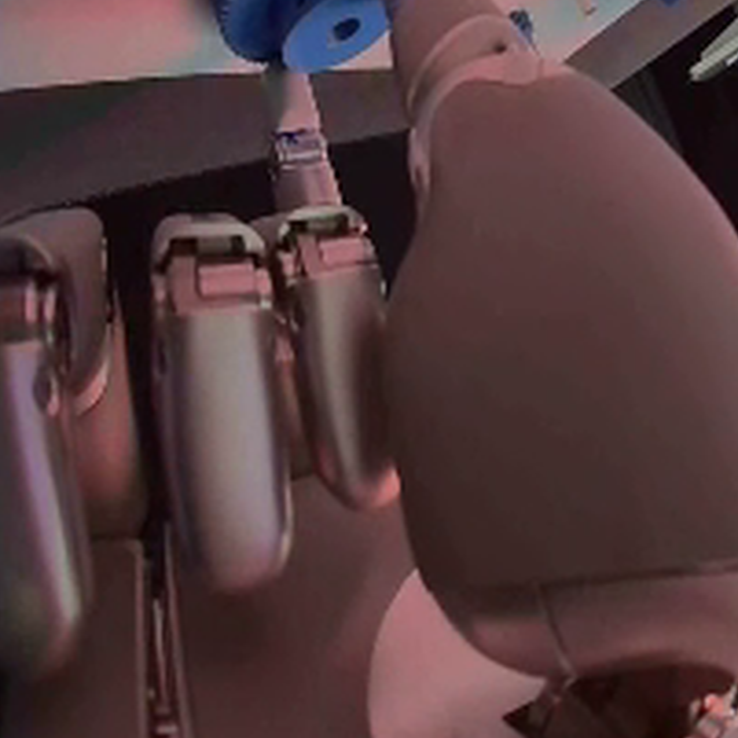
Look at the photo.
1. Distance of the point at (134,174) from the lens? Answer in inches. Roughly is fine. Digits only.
8
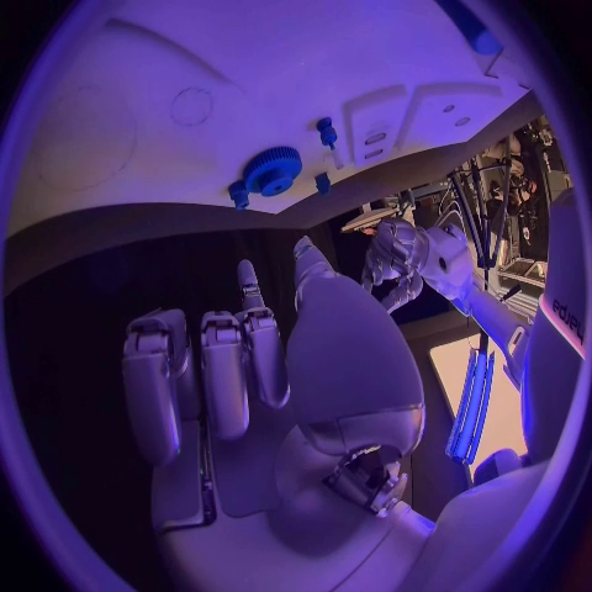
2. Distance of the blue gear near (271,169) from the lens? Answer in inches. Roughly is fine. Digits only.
5
